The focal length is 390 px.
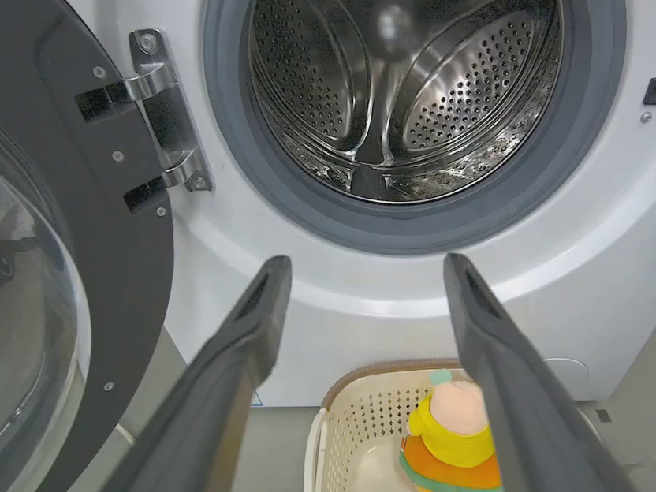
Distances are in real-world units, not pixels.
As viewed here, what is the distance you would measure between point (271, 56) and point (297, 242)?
1.374 ft

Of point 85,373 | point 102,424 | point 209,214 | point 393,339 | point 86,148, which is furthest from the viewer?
point 393,339

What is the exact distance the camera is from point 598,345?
45.0cm

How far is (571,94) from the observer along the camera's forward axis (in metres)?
0.312

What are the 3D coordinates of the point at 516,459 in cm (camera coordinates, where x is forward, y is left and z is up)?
(5.8, -3.0, -3.4)

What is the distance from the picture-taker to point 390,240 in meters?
0.410

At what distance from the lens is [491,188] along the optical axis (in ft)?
1.335

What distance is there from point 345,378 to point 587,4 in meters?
0.449

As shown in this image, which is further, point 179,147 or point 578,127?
point 179,147

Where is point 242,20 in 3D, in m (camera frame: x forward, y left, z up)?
(0.296, 0.065, 0.171)

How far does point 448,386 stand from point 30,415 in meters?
0.394

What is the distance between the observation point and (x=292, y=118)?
731 millimetres

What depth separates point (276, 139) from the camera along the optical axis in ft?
1.343

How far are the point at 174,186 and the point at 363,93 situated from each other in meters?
0.446

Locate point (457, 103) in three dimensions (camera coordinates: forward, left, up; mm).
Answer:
(679, -235, 261)

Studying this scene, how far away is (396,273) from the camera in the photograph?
437 millimetres

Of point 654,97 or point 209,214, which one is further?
point 209,214

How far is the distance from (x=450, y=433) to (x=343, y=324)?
0.181 metres

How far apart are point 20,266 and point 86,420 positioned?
5.71 inches

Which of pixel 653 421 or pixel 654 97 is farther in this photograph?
pixel 653 421

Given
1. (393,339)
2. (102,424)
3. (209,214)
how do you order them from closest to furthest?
(102,424), (209,214), (393,339)

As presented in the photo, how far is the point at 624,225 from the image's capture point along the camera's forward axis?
0.343 meters

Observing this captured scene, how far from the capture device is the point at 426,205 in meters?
0.457
